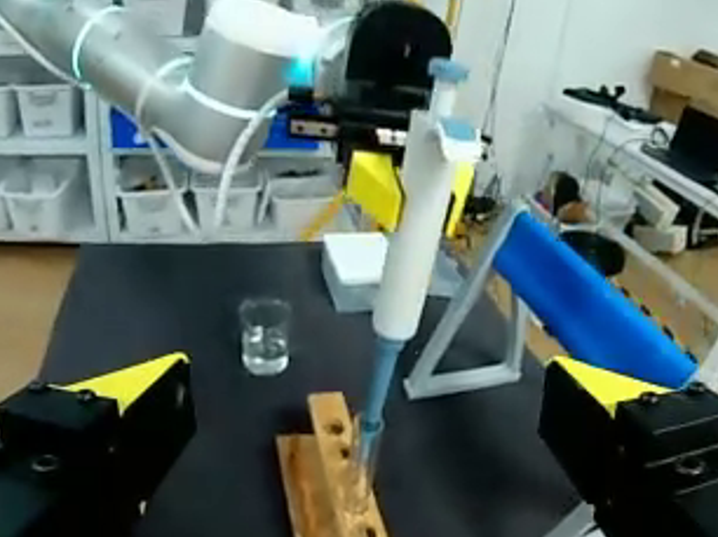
(1) Estimate, in the real 3D scene, the distance from point (92, 165) to the test tube @ (364, 456). (Unit: millimetres) A rough figure will do. Number only.
Solution: 1918
(2) Does point (228, 294) or the test tube @ (364, 456) sit farther from the camera?
Solution: point (228, 294)
(3) Which one's further back, point (210, 423) or point (385, 205)?
Solution: point (210, 423)
